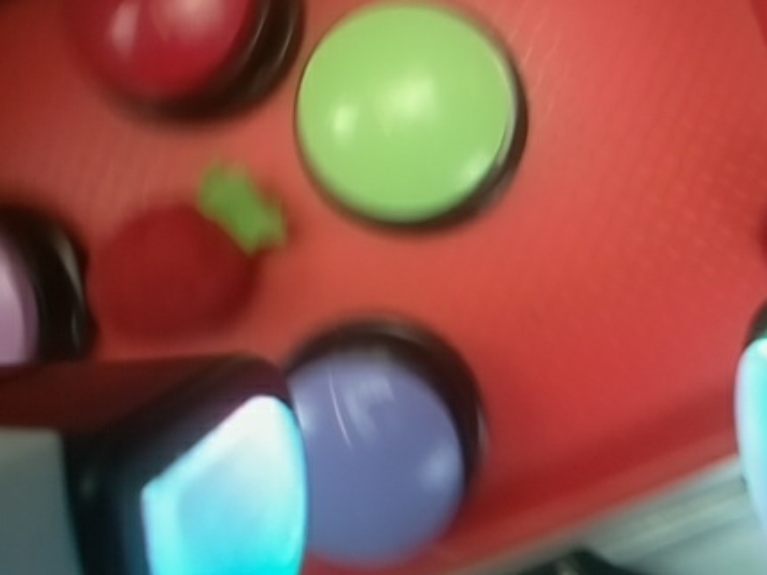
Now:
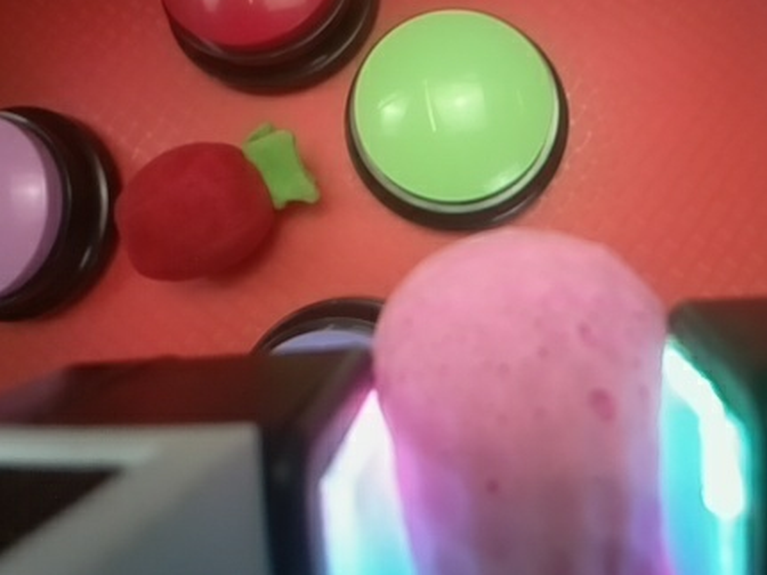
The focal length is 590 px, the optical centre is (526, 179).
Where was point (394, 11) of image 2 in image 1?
[323, 10]
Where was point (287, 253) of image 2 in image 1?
[272, 282]
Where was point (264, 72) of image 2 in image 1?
[201, 104]
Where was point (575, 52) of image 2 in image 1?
[522, 15]
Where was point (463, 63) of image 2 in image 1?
[405, 60]
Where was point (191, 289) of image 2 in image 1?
[186, 335]
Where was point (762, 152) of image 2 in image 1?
[732, 84]
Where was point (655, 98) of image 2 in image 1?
[614, 49]
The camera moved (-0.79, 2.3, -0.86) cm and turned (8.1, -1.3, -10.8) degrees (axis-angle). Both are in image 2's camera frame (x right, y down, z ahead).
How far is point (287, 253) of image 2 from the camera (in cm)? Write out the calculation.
Same point in image 1: (272, 282)
Lens distortion: small
With the camera's turn undone = (272, 282) rotated by (-8.1, 1.3, 10.8) degrees = (258, 319)
Disparity in y = 319 − 253 = 66 px
Pixels from centre = 319 − 179 = 140 px
Depth = (focal length × move down − pixels from centre × move ahead) / disparity = (590 × 2.3 − 140 × (-0.86)) / 66 = (1357 − (-120.4)) / 66 = 1477.4 / 66 = 22.4 cm
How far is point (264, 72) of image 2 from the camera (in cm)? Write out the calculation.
Same point in image 1: (201, 104)
Lens distortion: too large to triangulate
Depth ≈ 22.4 cm
